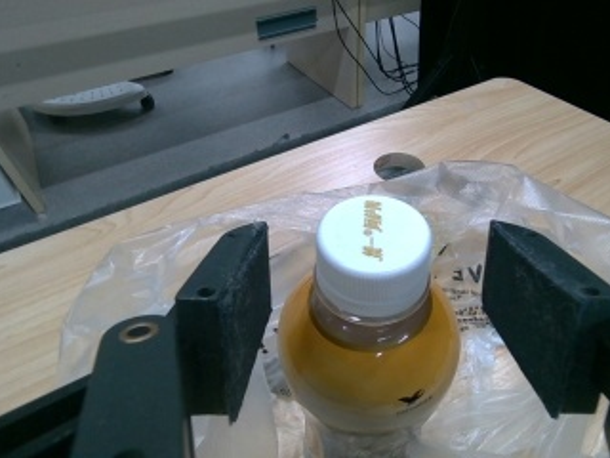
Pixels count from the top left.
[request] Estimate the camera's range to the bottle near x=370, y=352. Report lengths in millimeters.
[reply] Roughly 111 mm from the viewpoint.
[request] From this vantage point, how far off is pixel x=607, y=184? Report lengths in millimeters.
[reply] 361 mm from the camera.
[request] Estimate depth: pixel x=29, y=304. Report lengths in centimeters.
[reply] Around 30.6 cm.
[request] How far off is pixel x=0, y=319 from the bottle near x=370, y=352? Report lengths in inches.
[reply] Estimated: 11.6 in.
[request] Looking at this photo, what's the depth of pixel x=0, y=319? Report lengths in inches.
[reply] I'd say 11.7 in.
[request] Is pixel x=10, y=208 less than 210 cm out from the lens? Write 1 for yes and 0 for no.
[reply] 1
